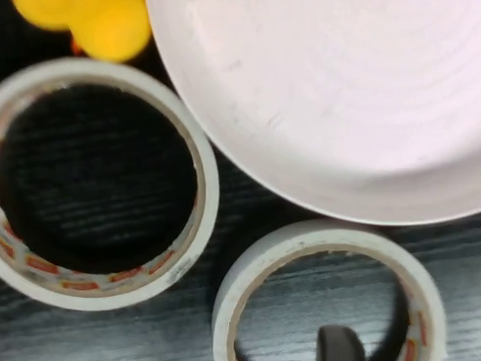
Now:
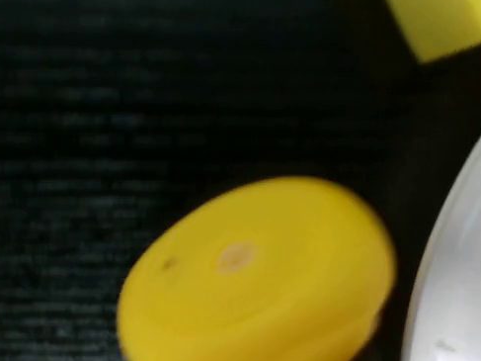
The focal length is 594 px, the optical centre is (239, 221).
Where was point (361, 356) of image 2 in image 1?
on the gripper
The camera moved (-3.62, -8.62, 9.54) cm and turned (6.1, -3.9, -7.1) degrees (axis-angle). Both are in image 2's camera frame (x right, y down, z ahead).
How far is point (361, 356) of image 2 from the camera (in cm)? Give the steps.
Match in image 1: it moves with the camera, so can't triangulate
Estimated depth ≈ 9.8 cm
